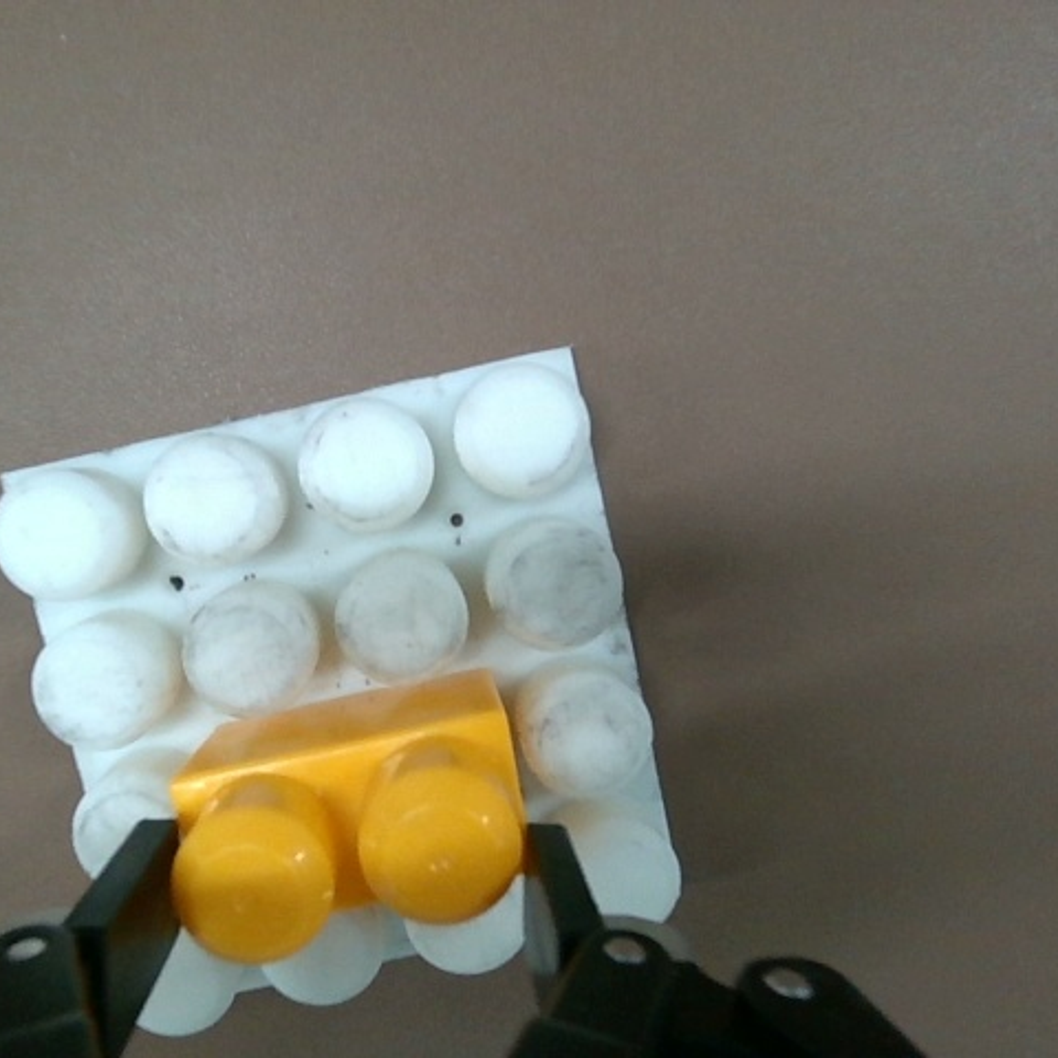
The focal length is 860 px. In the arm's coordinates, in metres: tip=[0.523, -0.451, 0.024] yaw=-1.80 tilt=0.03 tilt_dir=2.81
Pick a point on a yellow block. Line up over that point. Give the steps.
Yellow block: at (349, 803)
Spot straight below the gripper: (352, 861)
Gap right in the image ≈ 0.000 m
Gap up in the image ≈ 0.016 m
Image right, in the arm's axes = (cos(yaw), sin(yaw)) = (cos(-1.80), sin(-1.80)) = (-0.227, -0.974)
Image up, in the arm's axes = (-sin(yaw), cos(yaw)) = (0.974, -0.227)
Move = gap right · image right + gap up · image up = 0.000 · (-0.227, -0.974) + 0.016 · (0.974, -0.227) = (0.016, -0.004) m
Target = tip + move = (0.523, -0.451) + (0.016, -0.004) = (0.539, -0.455) m
Distance to move = √(0.016² + (-0.004)²) = 0.016 m
Lined up to begin with (within 0.02 m)? 0.016 < 0.02, so yes
